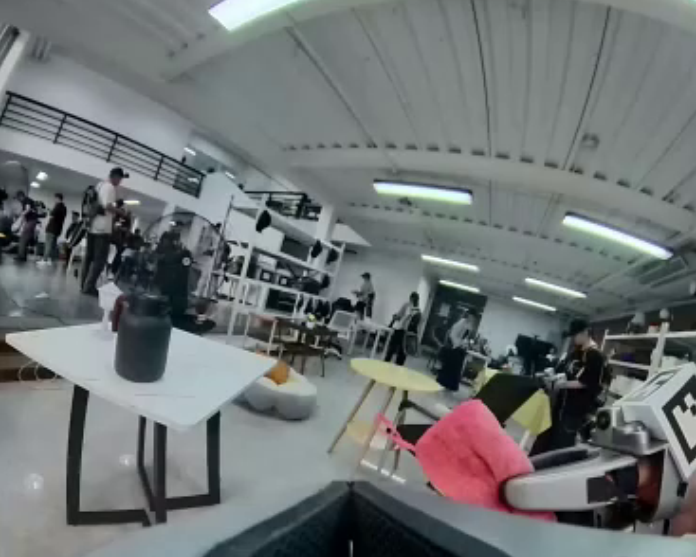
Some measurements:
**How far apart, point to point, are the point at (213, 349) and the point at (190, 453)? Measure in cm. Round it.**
84 centimeters

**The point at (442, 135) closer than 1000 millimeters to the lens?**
no

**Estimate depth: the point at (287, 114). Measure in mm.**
3150 millimeters

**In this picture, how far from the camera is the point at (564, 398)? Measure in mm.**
2098 millimeters

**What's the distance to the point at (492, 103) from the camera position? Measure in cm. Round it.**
209 centimeters

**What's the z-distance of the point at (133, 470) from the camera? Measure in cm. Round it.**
100 centimeters

